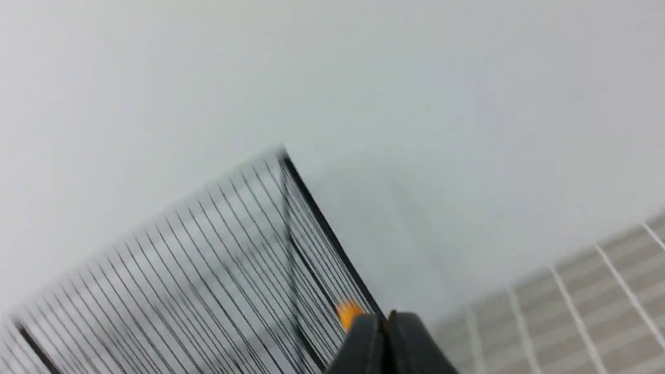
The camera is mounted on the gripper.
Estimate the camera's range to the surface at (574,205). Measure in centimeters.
The surface at (574,205) sits about 56.1 centimeters away.
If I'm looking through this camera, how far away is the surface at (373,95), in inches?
Somewhere near 22.2 inches.
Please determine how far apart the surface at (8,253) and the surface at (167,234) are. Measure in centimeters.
18.8 centimeters
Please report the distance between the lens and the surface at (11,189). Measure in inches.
25.3 inches or so.
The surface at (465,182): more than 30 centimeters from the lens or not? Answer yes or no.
yes
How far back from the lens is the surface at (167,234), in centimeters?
I'd say 62.5 centimeters.
